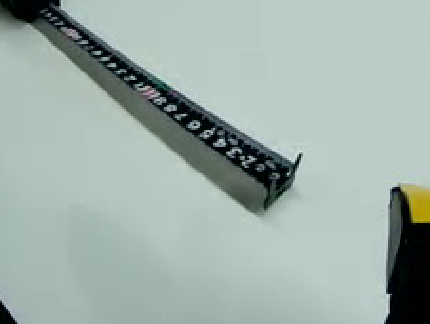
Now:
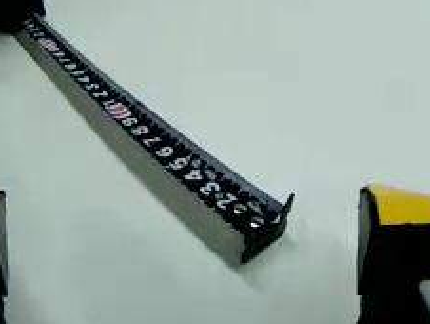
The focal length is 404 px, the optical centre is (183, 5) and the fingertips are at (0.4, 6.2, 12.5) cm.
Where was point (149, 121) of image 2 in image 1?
[176, 100]
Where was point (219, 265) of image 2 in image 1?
[241, 211]
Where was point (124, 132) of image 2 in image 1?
[157, 110]
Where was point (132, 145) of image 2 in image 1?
[164, 121]
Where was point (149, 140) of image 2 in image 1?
[178, 115]
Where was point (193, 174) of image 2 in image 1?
[219, 141]
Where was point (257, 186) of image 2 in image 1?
[272, 149]
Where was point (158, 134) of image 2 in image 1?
[186, 110]
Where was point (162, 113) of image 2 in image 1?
[185, 94]
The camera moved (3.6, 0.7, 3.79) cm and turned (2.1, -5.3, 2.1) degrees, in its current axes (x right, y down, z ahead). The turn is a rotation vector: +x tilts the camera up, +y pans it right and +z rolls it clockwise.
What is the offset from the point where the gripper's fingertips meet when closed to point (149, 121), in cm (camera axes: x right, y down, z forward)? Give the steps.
Match in image 1: (176, 100)
Lens distortion: small
Corrected for the turn = (176, 100) rotated by (-2.1, 5.3, -2.1) degrees = (217, 116)
Shift in x = 217 − 149 = 68 px
Pixels from centre = 217 − 183 = 34 px
Depth = (focal length × move right − pixels from centre × move ahead) / shift = (404 × 3.6 − 34 × 3.79) / 68 = (1454.4 − 128.86) / 68 = 1325.54 / 68 = 19.5 cm
Right of the camera = (x − centre x) × depth / focal length = (149 − 183) × 19.5 / 404 = -1.6 cm
Down from the camera = (y − centre y) × depth / focal length = (121 − 5) × 19.5 / 404 = 5.6 cm
From the fingertips = (right, down, depth) − fingertips = (-1.6, 5.6, 19.5) − (0.4, 6.2, 12.5) = (-2.0, -0.6, 7.0) cm
Is that point where the fingertips would close? no
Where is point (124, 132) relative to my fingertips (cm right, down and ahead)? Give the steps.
Match in image 1: (157, 110)
Lens distortion: small
Corrected for the turn = (157, 110) rotated by (-2.1, 5.3, -2.1) degrees = (199, 126)
Shift in x = 199 − 124 = 75 px
Pixels from centre = 199 − 183 = 16 px
Depth = (focal length × move right − pixels from centre × move ahead) / shift = (404 × 3.6 − 16 × 3.79) / 75 = (1454.4 − 60.64) / 75 = 1393.76 / 75 = 18.6 cm
Right of the camera ≈ -2.8 cm
Down from the camera ≈ 6.1 cm
From the fingertips = (right, down, depth) − fingertips = (-2.8, 6.1, 18.6) − (0.4, 6.2, 12.5) = (-3.2, -0.1, 6.1) cm
Is that point where the fingertips would close? no
